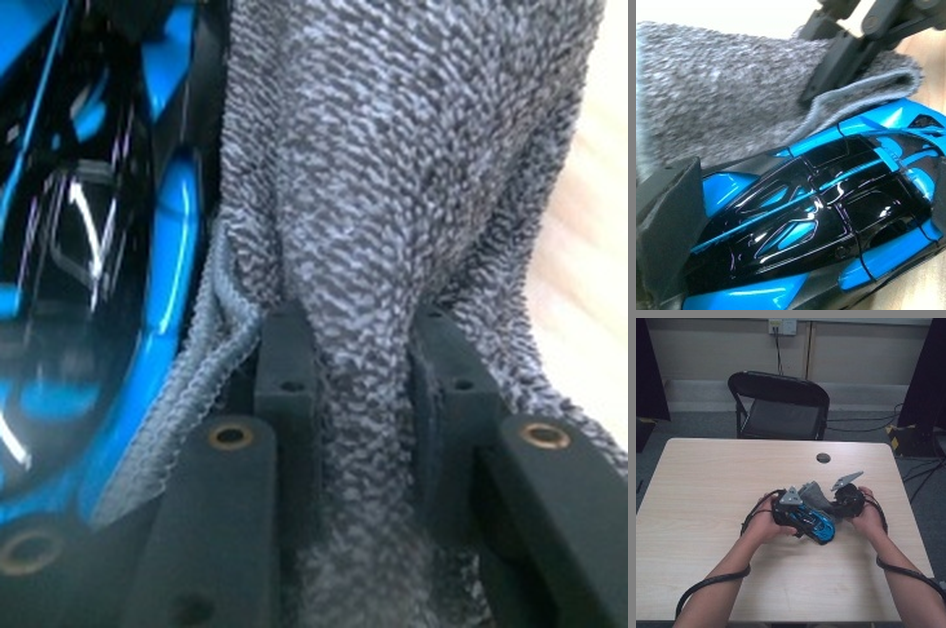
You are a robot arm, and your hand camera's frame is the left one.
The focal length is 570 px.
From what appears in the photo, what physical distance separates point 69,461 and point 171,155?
0.057m

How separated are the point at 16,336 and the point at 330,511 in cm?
6.4

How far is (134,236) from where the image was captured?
0.350 ft

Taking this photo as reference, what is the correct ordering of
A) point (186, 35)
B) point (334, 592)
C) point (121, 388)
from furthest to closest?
1. point (186, 35)
2. point (121, 388)
3. point (334, 592)

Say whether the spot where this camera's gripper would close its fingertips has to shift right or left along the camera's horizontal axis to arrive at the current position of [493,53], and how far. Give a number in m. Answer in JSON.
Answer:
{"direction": "right", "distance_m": 0.018}

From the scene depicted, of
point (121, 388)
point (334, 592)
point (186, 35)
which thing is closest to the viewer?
point (334, 592)

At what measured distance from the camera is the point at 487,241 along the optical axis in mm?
102

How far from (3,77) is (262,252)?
0.229 ft

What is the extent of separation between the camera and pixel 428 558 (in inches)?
3.04

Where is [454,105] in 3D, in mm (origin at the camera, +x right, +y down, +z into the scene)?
(19, -28, 77)

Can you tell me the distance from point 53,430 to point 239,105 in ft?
0.211

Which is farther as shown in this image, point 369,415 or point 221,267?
point 221,267

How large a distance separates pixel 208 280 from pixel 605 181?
0.335 feet

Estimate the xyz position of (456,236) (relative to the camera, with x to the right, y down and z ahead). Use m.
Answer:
(0.021, -0.011, 0.085)

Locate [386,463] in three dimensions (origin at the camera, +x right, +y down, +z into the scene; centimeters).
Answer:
(0.9, 2.0, 7.4)

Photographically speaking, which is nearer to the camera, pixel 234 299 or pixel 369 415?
pixel 369 415

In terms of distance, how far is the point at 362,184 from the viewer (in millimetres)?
77

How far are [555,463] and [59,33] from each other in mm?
122

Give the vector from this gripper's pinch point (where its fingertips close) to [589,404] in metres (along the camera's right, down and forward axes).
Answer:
(0.051, 0.013, 0.008)

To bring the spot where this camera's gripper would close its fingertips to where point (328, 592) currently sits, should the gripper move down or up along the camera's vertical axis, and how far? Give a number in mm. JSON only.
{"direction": "down", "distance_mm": 30}

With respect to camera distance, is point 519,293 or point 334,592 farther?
point 519,293

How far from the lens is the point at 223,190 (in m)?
0.100

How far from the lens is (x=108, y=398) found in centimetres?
9.7

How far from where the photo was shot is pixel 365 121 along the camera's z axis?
3.04 inches

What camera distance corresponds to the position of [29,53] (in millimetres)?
116

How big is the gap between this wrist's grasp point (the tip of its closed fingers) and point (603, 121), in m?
0.093

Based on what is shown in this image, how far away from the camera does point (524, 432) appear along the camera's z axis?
0.067m
